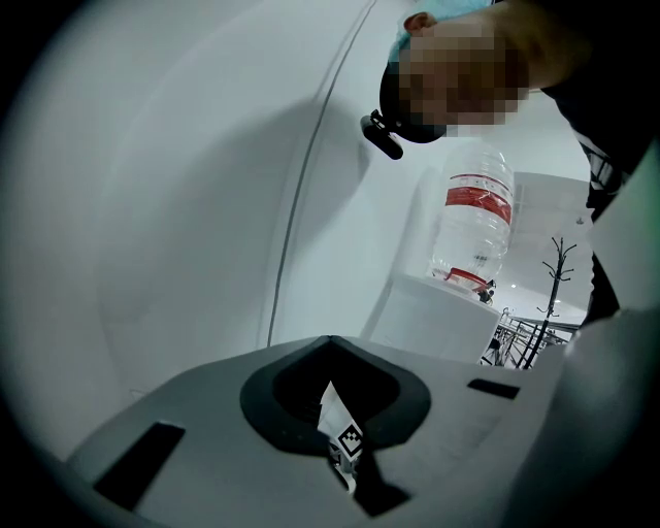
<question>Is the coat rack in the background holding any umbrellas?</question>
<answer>No, no umbrellas are visible on the rack.</answer>
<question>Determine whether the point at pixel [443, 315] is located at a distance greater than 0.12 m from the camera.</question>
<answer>yes</answer>
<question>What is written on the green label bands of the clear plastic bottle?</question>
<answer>The label bands are red, not green.</answer>
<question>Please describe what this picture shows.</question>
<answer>A fisheye view shows a grey surface with a dark-rimmed opening in the foreground, a person with a blurred face wearing a dark cap leaning in from above, and a large clear plastic bottle and a dark branching rack in a white room behind.</answer>
